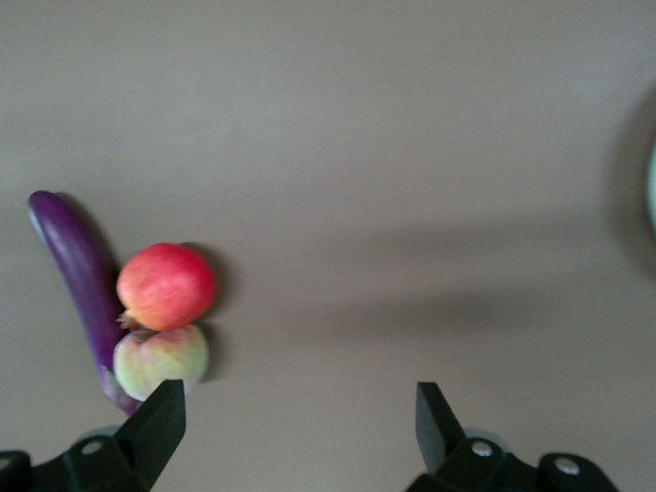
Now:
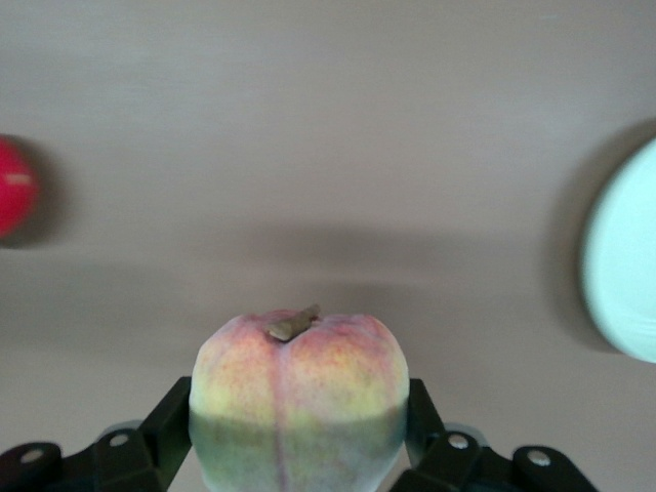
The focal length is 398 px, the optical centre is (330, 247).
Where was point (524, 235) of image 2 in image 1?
[597, 193]
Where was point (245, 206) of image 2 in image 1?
[333, 223]
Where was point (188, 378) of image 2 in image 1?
on the gripper
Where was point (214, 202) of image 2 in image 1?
[308, 225]
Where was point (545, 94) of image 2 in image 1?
[586, 57]
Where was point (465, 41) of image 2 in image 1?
[492, 36]
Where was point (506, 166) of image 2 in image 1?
[561, 134]
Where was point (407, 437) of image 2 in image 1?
on the gripper
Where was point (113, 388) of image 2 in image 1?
[261, 386]
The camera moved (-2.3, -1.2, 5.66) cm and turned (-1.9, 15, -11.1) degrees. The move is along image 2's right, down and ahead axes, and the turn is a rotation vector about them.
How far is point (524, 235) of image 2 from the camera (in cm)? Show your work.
Same point in image 1: (597, 193)
Lens distortion: small
Without the rotation = (597, 193) rotated by (1.9, -15, 11.1) degrees = (473, 224)
Parallax in x = 473 - 524 = -51 px
Pixels from centre = 473 - 330 = 143 px
Depth = (focal length · move right - pixels from centre · move ahead) / parallax = (398 · (-2.3) - 143 · 5.66) / (-51) = (-915.4 - 809.38) / (-51) = -1724.78 / (-51) = 33.8 cm
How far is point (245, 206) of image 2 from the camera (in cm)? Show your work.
Same point in image 1: (333, 223)
Lens distortion: small
Without the rotation = (333, 223) rotated by (1.9, -15, 11.1) degrees = (233, 199)
Parallax in x = 233 - 245 = -12 px
Pixels from centre = 233 - 330 = -97 px
Depth = (focal length · move right - pixels from centre · move ahead) / parallax = (398 · (-2.3) - (-97) · 5.66) / (-12) = (-915.4 - (-549.02)) / (-12) = -366.38 / (-12) = 30.5 cm
